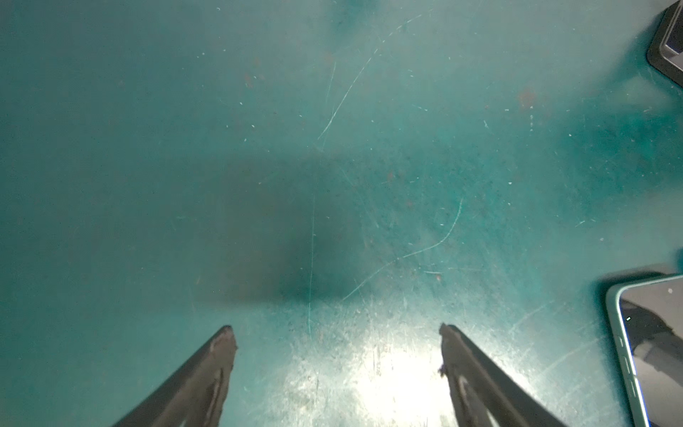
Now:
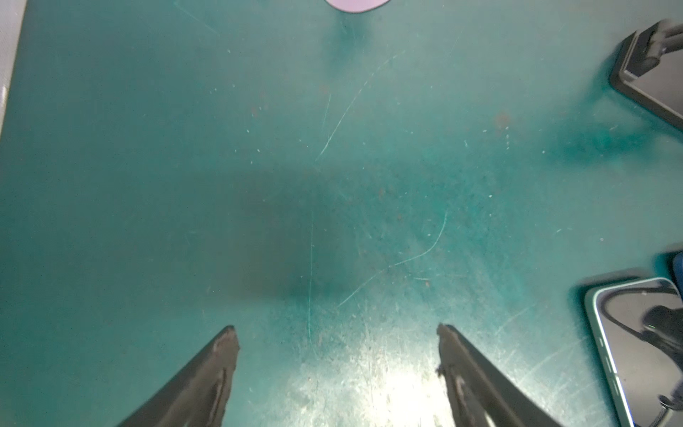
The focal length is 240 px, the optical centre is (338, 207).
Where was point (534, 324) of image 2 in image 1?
[550, 322]
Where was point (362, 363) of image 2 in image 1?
[366, 361]
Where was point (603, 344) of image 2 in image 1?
[623, 344]
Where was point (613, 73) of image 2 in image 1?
[652, 48]
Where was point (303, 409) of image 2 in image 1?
[302, 409]
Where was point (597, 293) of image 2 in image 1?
[620, 290]
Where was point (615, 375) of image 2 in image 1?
[633, 376]
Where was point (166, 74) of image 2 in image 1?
[146, 33]
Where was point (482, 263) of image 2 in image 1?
[498, 256]
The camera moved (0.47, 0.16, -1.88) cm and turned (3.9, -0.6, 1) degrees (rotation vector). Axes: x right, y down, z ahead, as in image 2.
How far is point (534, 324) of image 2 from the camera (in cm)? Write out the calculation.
In image 1: (550, 322)
Lens distortion: small, but non-square pixels can throw off triangulation
Depth by eye ≈ 17.7 cm
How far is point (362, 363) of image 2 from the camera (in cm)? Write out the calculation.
In image 1: (366, 361)
Lens distortion: small, but non-square pixels can throw off triangulation
Depth by eye ≈ 16.5 cm
